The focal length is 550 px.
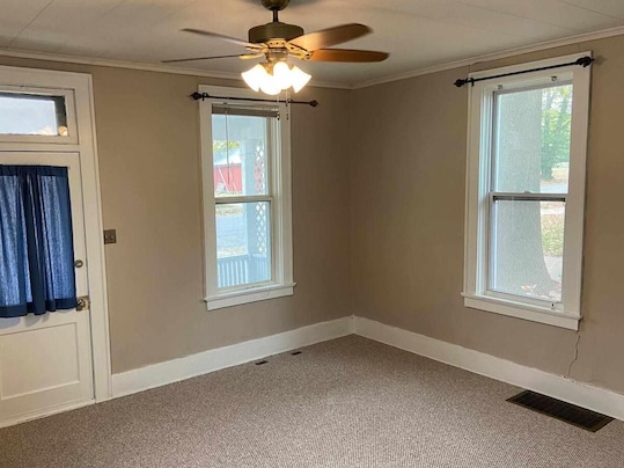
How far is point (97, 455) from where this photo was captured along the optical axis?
3.08 meters

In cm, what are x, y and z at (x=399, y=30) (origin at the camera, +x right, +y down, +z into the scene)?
(49, -114, 312)

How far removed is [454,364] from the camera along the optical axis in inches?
173

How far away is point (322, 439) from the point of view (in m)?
3.23

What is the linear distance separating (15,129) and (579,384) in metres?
3.98

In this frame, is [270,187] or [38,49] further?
[270,187]

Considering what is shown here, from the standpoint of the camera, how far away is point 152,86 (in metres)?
3.93

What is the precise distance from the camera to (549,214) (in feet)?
12.4

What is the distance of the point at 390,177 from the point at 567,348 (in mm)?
1949

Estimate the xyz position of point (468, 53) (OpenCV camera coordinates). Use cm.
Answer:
(108, -125, 385)

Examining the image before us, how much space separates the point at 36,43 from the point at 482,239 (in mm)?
3253

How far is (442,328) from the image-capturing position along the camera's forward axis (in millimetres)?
4495

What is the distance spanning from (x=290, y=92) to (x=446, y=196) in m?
1.55

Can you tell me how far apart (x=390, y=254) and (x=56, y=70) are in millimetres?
2977

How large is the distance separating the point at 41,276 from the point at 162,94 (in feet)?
5.00

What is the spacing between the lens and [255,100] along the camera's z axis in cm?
443

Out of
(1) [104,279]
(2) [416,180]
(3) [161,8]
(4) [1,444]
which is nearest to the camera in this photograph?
(3) [161,8]

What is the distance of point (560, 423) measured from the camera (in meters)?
3.39

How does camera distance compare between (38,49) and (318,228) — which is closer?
(38,49)

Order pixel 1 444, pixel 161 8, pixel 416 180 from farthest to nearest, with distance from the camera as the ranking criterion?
pixel 416 180, pixel 1 444, pixel 161 8

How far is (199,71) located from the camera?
411cm

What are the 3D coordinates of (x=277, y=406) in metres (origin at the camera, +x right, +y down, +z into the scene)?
(-0.24, 1.17, 3.70)

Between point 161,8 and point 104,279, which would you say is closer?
point 161,8
